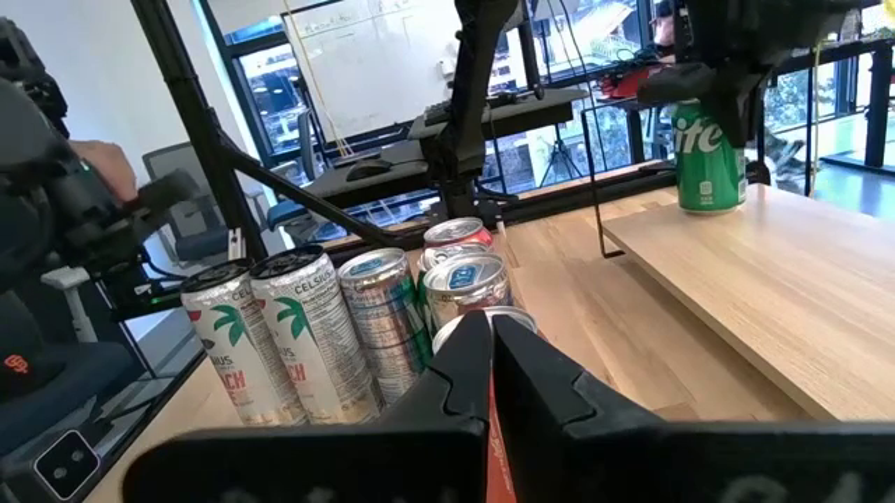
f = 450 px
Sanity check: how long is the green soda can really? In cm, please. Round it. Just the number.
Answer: 10
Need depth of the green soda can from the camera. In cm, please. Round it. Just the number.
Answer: 46
